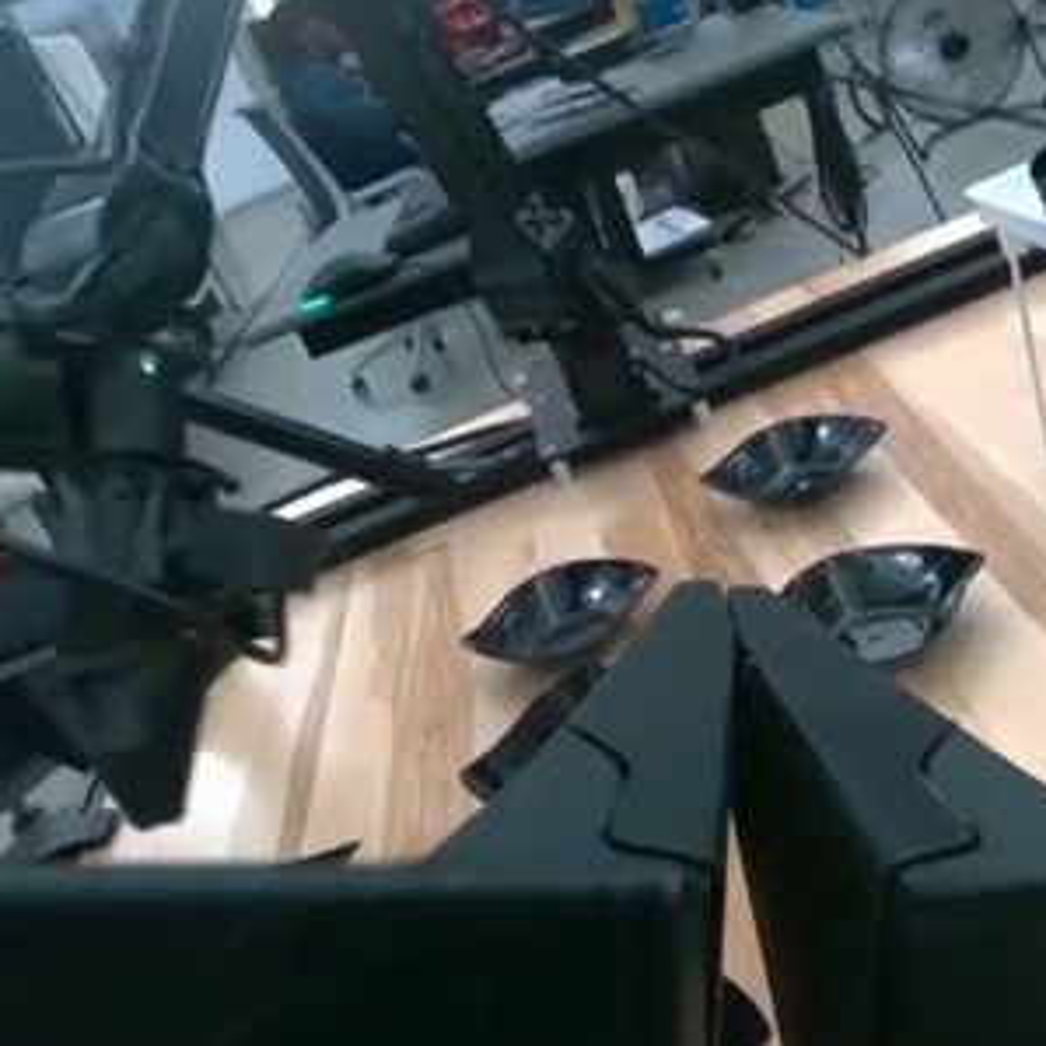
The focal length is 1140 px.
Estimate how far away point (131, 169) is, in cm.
49.1
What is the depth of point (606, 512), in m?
0.73
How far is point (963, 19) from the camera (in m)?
3.49
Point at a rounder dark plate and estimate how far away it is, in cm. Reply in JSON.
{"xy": [792, 463], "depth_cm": 66.6}
